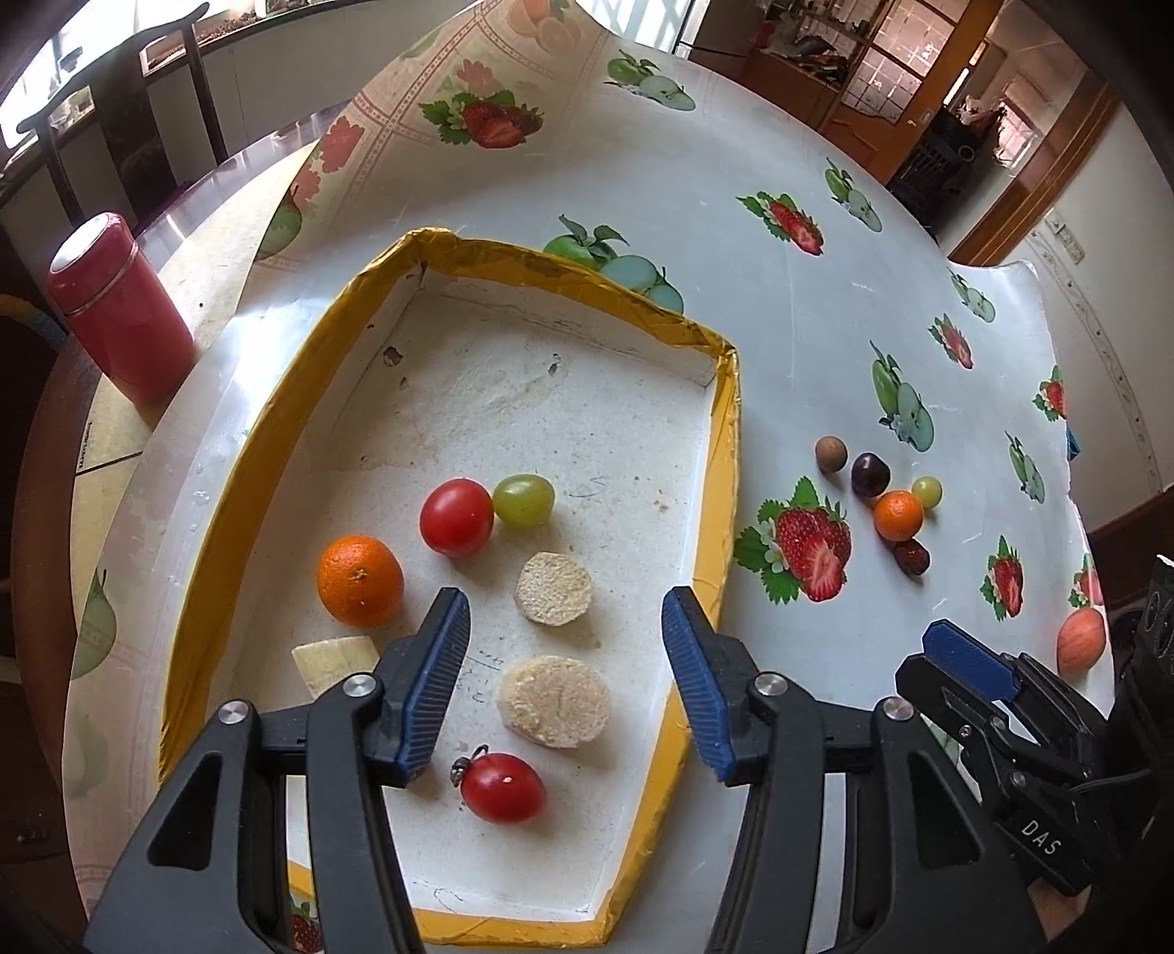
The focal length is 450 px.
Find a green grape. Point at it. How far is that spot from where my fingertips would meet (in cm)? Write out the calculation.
Where the fingertips would meet: pixel (563, 599), depth ≈ 13.1 cm
Green grape: pixel (523, 498), depth ≈ 18.8 cm
Forward = object depth - fingertip depth = 18.8 - 13.1 = 5.7 cm
Right of the fingertips ≈ -1.7 cm
Down from the fingertips ≈ -2.8 cm
Straight-line distance = √(forward² + right² + down²) = √(5.7² + (-1.7)² + (-2.8)²) = 6.6 cm
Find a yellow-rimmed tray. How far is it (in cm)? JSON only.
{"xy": [483, 362], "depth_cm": 22.9}
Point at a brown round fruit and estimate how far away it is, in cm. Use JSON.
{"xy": [829, 448], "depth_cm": 24.2}
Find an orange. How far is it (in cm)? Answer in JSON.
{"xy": [360, 577], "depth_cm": 15.2}
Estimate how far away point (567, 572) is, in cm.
18.2
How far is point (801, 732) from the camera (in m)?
0.062
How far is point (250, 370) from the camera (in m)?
0.207
